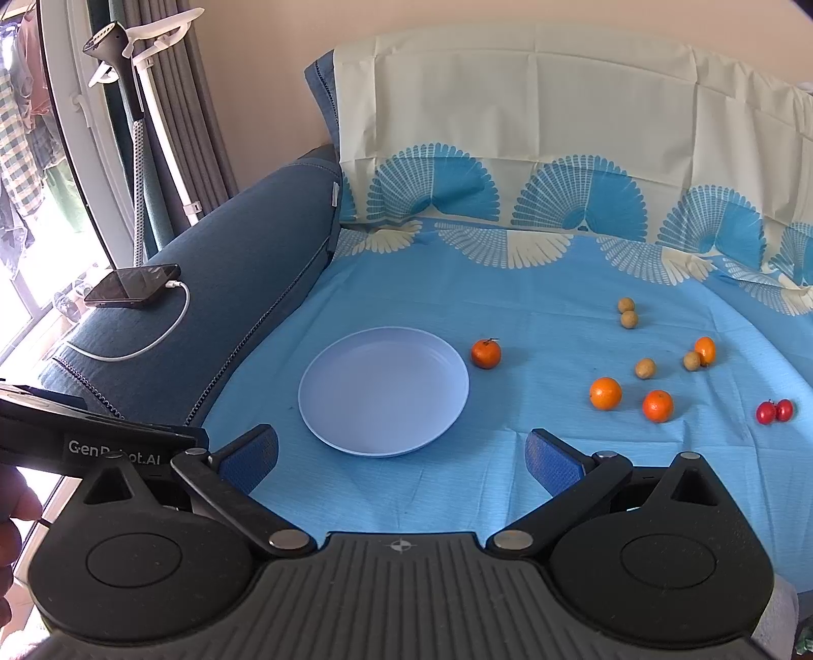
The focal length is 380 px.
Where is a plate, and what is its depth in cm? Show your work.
Position in the image: (379, 393)
Edges: (299, 392), (468, 392)
Apparent span = 468 - 299 = 169 px
True span: about 19.4 cm
Depth = focal length * true span / apparent span = 380 * 19.4 / 169 = 43.6 cm
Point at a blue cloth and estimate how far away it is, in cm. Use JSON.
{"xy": [552, 315], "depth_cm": 52.0}
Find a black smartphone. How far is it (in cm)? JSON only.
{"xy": [125, 287], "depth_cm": 39.4}
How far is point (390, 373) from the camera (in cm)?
46.8
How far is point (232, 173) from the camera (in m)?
1.021
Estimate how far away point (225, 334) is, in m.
0.467
